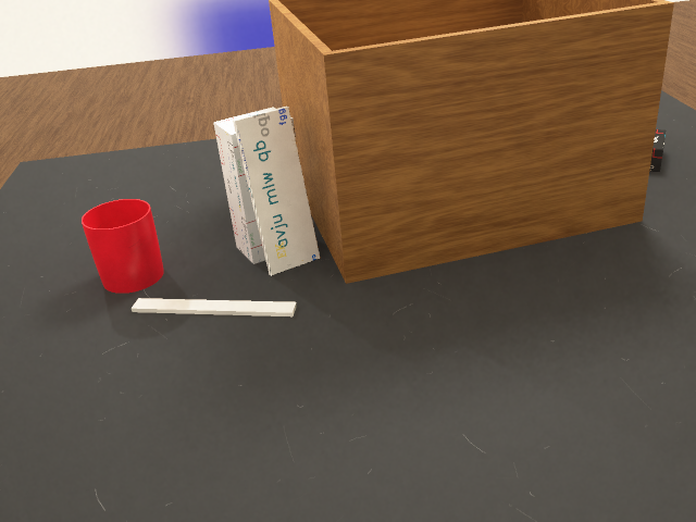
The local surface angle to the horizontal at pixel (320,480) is 0°.
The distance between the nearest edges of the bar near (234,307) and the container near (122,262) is 16 millimetres.
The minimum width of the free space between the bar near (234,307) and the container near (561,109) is 42 millimetres.
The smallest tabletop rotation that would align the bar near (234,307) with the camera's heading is 78°.
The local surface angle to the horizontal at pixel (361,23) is 90°.
